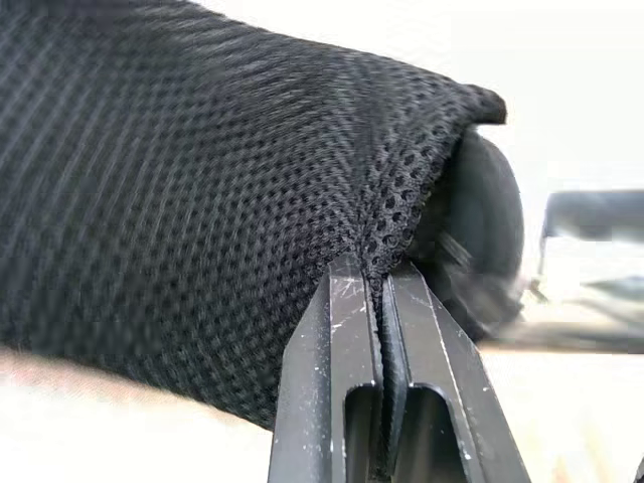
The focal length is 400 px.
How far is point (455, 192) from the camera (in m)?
0.082
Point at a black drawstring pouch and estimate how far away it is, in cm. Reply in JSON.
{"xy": [202, 192], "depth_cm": 10.5}
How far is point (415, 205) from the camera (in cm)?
7.7
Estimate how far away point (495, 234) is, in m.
0.081
